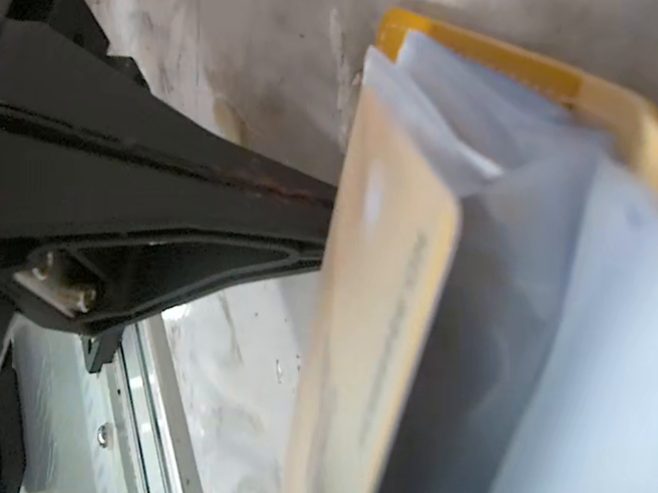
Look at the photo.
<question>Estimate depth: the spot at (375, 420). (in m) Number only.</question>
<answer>0.083</answer>
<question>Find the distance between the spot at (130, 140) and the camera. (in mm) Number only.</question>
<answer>129</answer>
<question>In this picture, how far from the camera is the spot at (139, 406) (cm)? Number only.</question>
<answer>30.7</answer>
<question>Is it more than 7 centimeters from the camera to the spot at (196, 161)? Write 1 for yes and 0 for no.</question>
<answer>1</answer>
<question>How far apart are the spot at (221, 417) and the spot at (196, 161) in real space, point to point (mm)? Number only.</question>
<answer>119</answer>
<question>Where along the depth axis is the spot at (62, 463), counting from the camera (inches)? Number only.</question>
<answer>18.0</answer>
